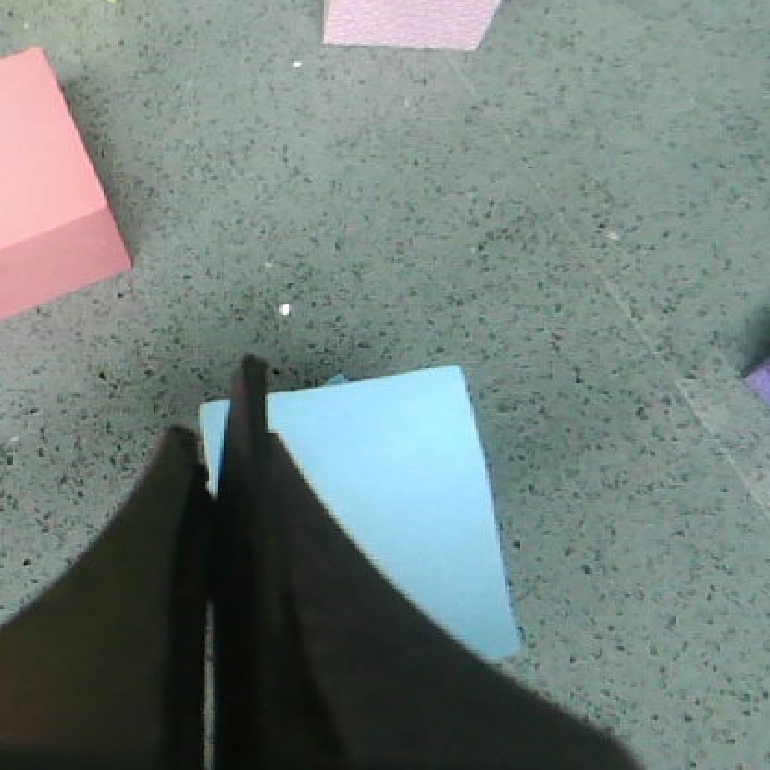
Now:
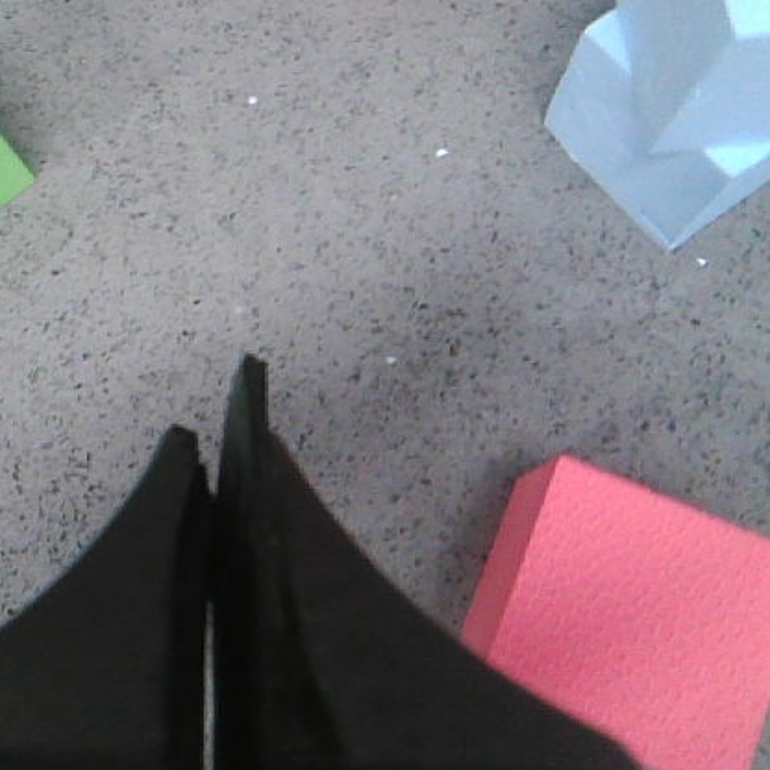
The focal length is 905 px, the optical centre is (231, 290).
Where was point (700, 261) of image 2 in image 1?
hidden
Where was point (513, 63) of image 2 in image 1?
hidden
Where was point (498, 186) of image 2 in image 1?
hidden
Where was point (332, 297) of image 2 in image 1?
out of view
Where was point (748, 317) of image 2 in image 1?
hidden
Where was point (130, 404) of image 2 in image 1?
out of view
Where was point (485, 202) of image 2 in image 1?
hidden
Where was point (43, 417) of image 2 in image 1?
out of view
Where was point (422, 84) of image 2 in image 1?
[66, 472]
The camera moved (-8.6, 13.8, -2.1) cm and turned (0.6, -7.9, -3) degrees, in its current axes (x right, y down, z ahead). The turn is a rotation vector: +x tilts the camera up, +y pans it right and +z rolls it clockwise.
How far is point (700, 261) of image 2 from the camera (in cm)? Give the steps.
Same point in image 1: hidden, so can't triangulate
Depth ≈ 30.1 cm
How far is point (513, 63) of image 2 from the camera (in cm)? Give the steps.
Same point in image 1: hidden, so can't triangulate
Depth ≈ 33.1 cm
